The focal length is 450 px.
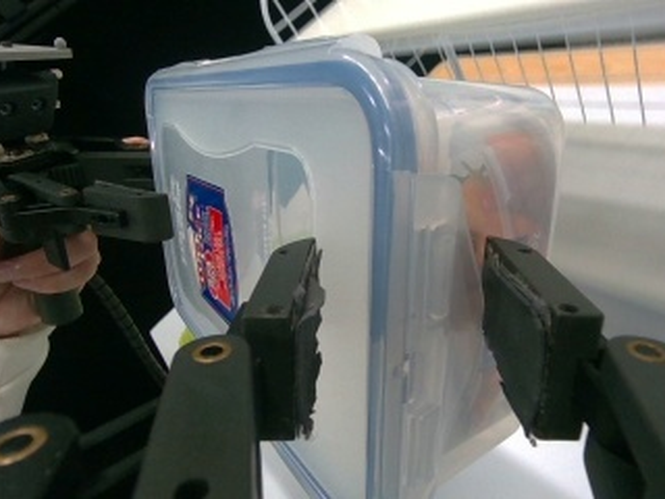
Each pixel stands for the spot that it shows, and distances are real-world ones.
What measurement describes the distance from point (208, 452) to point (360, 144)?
65 millimetres

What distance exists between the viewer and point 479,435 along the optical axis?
0.137 metres

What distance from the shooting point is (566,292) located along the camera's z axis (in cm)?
7.6

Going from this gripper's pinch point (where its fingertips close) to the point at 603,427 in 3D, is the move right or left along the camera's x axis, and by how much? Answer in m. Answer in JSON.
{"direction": "right", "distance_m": 0.025}

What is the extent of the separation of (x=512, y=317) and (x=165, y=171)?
0.224 metres

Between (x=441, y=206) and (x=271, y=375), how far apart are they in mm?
47

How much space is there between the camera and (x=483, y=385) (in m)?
0.128

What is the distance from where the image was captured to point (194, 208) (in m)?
0.232

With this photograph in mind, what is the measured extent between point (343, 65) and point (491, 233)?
5.6cm

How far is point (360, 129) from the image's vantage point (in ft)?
0.306

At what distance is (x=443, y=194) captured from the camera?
0.299 ft

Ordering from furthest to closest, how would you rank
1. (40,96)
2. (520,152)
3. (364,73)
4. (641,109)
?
(641,109) > (40,96) > (520,152) > (364,73)

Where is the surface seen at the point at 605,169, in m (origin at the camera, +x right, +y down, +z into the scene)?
(0.217, -0.064, 0.343)

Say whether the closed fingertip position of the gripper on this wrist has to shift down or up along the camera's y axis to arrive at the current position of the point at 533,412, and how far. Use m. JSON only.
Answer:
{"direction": "down", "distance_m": 0.022}

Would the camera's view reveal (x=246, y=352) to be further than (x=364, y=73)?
No

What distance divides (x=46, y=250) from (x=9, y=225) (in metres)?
0.025

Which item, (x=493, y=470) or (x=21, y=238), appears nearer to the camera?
(x=21, y=238)

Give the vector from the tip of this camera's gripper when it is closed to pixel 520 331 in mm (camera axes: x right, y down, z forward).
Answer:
(19, 9, -29)

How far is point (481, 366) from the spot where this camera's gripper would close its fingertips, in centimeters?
3.8

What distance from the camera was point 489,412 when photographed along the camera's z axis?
0.137 m

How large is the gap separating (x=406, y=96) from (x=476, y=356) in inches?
2.84

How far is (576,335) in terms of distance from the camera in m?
0.070

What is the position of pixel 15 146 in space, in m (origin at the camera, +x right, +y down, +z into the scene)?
(-0.172, -0.056, 0.256)

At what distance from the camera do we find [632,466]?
59 millimetres

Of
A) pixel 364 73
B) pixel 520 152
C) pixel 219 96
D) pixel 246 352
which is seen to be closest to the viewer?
pixel 246 352

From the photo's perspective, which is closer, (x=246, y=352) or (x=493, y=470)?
(x=246, y=352)

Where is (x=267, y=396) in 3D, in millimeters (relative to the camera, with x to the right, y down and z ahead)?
(-11, 24, 75)
